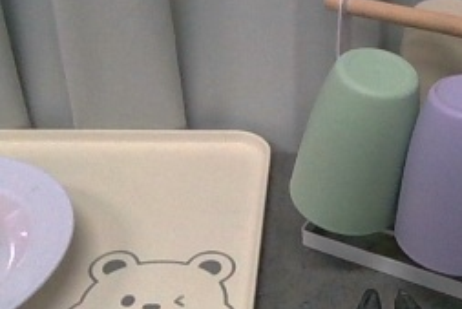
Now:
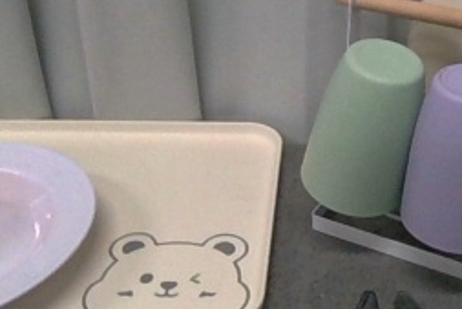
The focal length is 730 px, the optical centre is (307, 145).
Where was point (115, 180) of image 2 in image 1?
[95, 194]
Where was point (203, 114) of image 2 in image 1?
[188, 121]
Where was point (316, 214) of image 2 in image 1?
[306, 230]
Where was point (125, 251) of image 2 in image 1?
[105, 271]
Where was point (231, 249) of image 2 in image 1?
[216, 268]
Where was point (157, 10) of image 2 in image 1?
[138, 15]
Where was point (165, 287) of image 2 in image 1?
out of view
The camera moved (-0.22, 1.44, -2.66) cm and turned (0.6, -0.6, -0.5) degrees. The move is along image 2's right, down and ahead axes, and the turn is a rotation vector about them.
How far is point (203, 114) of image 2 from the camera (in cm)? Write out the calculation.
In image 1: (188, 121)
Lens distortion: small
With the camera's turn undone = (188, 121) rotated by (-0.6, 0.6, 0.5) degrees = (196, 128)
Shift in y = 128 - 114 = 14 px
Pixels from centre = 128 - 145 = -17 px
Depth = (focal length * move down - pixels from centre * move ahead) / shift = (730 * 1.44 - (-17) * (-2.66)) / 14 = (1051.2 - 45.22) / 14 = 1005.98 / 14 = 71.9 cm
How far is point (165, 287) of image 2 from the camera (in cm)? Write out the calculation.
In image 1: out of view, so can't triangulate
Depth: about 51.6 cm
